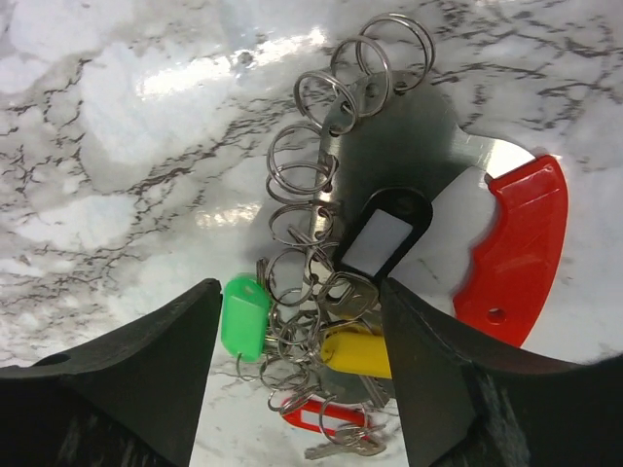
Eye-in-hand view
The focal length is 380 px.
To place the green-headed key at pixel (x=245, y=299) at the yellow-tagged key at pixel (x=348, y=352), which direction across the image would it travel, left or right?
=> Right.
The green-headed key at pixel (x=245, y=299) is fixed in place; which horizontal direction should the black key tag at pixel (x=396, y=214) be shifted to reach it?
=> Left.
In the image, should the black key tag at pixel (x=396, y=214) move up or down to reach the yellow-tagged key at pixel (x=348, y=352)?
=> Down.
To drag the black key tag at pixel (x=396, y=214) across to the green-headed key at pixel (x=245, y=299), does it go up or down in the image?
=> Down.
